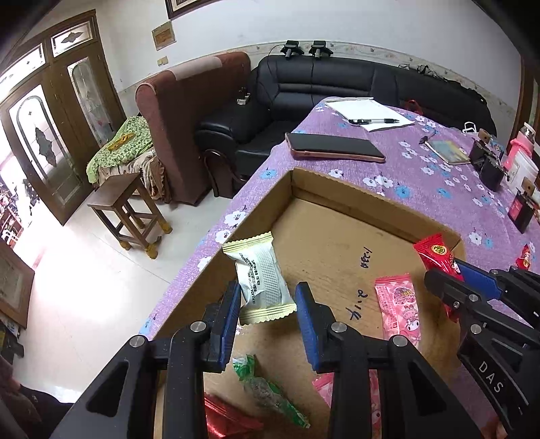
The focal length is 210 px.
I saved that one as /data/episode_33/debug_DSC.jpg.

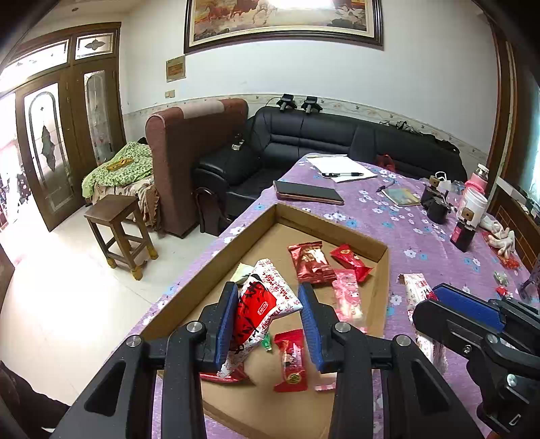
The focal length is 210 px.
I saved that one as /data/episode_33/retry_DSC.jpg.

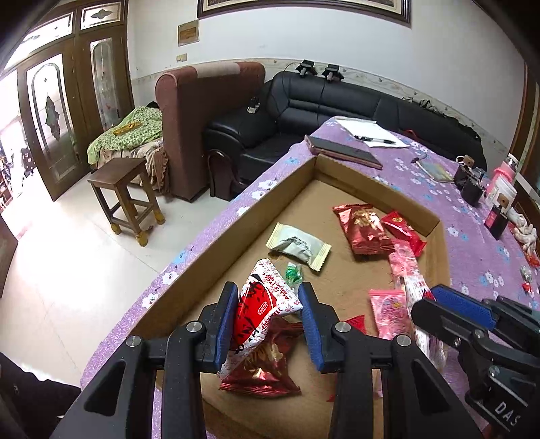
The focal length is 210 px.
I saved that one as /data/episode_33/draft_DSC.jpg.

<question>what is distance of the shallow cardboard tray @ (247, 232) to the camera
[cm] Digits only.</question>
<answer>18.9</answer>
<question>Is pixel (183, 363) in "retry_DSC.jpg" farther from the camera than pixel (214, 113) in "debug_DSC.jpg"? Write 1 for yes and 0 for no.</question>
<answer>0</answer>
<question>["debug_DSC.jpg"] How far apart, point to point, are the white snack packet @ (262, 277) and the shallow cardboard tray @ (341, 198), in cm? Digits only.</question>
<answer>13.1</answer>
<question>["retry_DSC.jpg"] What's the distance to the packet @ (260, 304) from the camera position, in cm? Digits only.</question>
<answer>10.4</answer>
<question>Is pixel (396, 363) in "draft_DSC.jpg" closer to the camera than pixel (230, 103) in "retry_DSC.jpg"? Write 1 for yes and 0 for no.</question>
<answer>1</answer>
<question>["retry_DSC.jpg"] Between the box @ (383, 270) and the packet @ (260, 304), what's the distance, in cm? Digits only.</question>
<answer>23.7</answer>
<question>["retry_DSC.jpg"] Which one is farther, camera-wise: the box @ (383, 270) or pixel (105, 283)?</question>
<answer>pixel (105, 283)</answer>
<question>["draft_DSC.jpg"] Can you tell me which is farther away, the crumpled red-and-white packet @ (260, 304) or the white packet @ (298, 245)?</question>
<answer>white packet</answer>
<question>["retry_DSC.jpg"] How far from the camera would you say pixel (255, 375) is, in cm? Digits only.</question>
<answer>16.9</answer>
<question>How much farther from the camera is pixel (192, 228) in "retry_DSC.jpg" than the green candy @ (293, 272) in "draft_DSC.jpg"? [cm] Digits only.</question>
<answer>142.3</answer>
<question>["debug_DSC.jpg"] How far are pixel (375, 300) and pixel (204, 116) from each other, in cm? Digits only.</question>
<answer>133.0</answer>
